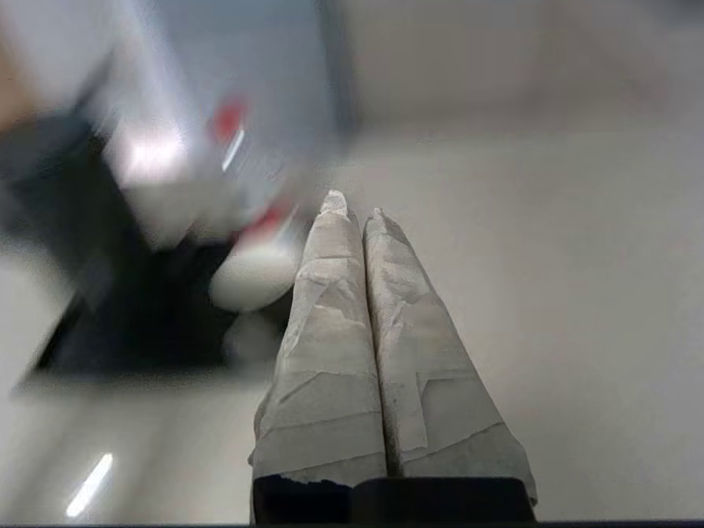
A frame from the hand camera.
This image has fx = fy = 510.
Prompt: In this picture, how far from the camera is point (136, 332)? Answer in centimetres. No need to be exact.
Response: about 59 centimetres

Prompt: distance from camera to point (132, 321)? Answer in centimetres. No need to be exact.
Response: about 57 centimetres

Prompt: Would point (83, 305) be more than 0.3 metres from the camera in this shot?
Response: yes

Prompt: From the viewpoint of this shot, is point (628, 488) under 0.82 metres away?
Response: yes

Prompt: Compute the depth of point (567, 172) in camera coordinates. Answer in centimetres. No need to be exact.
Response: about 71 centimetres

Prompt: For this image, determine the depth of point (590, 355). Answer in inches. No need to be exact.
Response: about 20 inches

